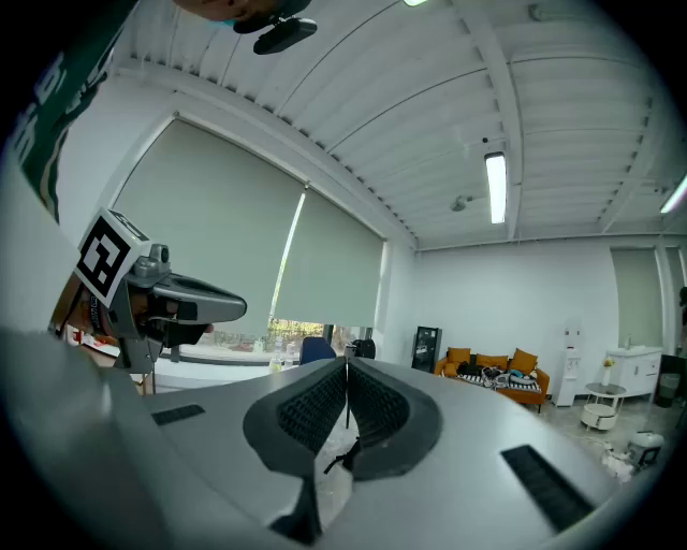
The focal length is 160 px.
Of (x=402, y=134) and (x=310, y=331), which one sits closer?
(x=402, y=134)

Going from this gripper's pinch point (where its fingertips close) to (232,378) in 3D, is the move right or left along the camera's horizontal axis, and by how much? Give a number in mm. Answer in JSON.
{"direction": "left", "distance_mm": 997}

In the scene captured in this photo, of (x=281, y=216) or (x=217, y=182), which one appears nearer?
(x=217, y=182)

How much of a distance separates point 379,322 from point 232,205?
2.955m

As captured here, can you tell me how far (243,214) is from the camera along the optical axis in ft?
4.980

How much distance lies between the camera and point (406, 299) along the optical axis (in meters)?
3.633

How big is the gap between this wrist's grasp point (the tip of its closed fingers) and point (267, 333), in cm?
187.6

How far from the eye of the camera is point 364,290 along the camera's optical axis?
2916 millimetres

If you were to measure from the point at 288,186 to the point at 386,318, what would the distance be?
2744mm

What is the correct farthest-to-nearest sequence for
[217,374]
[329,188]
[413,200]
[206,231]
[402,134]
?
[413,200], [329,188], [402,134], [206,231], [217,374]

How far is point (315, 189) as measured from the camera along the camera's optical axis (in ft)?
7.187

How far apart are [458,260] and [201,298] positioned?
14.018ft

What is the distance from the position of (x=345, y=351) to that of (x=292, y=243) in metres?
1.840

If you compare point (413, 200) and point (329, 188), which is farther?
point (413, 200)

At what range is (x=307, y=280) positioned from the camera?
208.5 centimetres

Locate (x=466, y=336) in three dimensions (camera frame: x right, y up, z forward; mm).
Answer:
(2484, -1257, 2813)

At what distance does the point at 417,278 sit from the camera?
157.45 inches

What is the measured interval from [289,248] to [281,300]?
62.9cm

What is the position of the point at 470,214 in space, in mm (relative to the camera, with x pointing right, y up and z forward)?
(2344, 1172, 2526)

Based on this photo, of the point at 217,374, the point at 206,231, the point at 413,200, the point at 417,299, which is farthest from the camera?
the point at 417,299

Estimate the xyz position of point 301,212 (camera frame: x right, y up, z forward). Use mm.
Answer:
(-607, 854, 2038)

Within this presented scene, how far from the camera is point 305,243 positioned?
6.827 feet

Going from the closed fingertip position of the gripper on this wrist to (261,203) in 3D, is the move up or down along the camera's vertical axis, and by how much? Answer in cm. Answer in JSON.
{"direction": "up", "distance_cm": 89.2}

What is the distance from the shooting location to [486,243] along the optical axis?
282.8 cm

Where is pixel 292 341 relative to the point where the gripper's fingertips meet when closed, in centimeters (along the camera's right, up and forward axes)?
(-72.3, -82.1, 193.7)

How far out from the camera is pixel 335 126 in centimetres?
152.0

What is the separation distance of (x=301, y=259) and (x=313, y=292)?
0.474 meters
